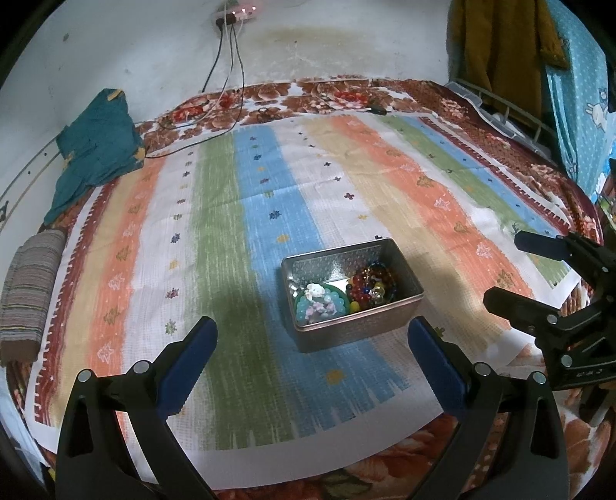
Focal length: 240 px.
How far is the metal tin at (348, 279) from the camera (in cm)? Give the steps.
Physical span: about 10.9 cm
Edges: (342, 246), (360, 338)
Apparent span = sqrt((360 - 342)^2 + (338 - 246)^2) = 94 px
Distance from the camera = focal length * physical span / apparent span = 240 * 10.9 / 94 = 27.8 cm
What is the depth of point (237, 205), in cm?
42.2
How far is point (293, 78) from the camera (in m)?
0.83
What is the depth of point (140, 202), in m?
0.44
